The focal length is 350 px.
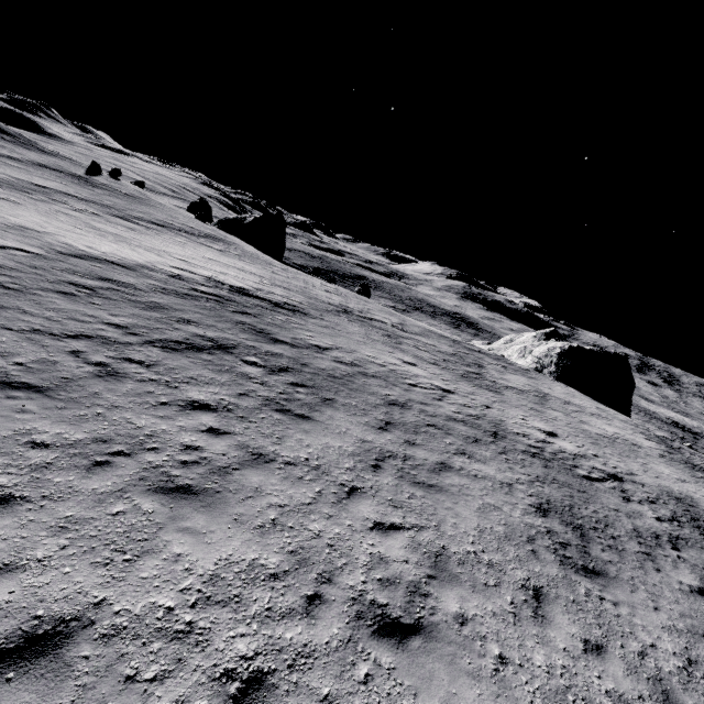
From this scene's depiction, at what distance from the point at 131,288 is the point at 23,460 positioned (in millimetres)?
10408

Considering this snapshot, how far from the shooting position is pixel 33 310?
968cm

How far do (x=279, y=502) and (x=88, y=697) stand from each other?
3516 mm

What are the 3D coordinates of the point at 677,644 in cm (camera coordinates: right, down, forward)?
(661, 594, 716)

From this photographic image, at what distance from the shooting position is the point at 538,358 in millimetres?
39969

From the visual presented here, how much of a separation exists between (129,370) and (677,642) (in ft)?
44.2

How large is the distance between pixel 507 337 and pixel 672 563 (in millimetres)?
45163

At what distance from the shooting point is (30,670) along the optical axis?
3.40 metres

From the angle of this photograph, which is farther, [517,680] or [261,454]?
[261,454]

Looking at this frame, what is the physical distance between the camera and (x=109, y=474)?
19.0 ft

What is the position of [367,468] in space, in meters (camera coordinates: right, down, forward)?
(0.40, 2.91, 8.82)

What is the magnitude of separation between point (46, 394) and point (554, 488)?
14294 mm

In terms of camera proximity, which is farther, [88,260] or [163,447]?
[88,260]

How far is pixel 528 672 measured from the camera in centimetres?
534

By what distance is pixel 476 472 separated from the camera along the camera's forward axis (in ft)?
35.6

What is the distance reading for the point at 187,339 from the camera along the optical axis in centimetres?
1177

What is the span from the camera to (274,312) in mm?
19094

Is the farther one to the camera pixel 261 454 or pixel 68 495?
pixel 261 454

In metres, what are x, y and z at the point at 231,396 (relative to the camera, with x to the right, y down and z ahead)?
(-3.25, 1.20, 9.48)

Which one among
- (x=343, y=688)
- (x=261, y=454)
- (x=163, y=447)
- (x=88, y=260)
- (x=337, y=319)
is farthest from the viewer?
(x=337, y=319)

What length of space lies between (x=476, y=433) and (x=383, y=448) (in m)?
5.60

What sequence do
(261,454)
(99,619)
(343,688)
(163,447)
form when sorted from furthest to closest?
(261,454), (163,447), (343,688), (99,619)

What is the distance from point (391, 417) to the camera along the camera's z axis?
1221 cm
